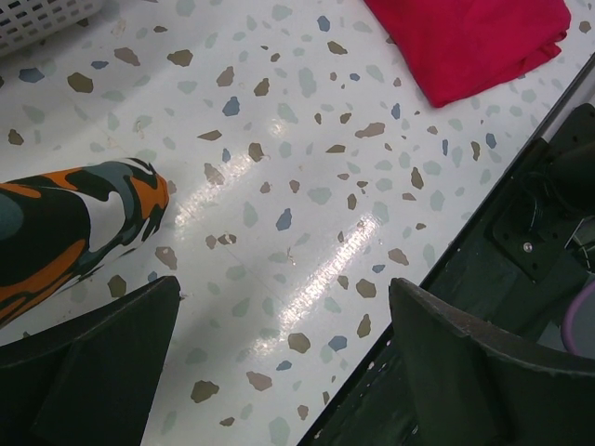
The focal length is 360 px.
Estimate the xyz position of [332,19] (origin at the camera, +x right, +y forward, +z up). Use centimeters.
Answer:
(2.7, 33.2, 19.0)

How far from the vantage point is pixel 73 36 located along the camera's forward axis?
275 millimetres

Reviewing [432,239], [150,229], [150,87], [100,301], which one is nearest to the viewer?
[150,229]

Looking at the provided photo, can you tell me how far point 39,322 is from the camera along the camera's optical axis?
24.3cm

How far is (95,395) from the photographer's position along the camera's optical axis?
0.284ft

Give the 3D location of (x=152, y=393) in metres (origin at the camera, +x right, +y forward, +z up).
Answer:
(-0.051, 0.122, -0.057)

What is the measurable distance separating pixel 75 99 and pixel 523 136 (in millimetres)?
409

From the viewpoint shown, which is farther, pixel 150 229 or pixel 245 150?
pixel 245 150

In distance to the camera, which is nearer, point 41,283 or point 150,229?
point 41,283

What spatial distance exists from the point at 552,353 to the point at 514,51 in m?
0.378

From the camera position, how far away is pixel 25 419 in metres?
0.065

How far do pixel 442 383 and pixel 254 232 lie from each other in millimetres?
210

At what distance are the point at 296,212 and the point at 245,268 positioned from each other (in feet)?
0.199

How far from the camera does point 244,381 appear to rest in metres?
0.270

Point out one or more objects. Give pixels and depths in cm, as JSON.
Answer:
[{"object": "red cloth", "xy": [465, 37], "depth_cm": 33.6}, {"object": "black-orange-white garment", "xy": [65, 223], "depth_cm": 12.7}]

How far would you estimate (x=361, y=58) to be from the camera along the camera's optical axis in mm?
334

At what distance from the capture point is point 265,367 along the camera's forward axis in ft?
0.901

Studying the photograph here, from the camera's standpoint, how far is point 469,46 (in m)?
0.337
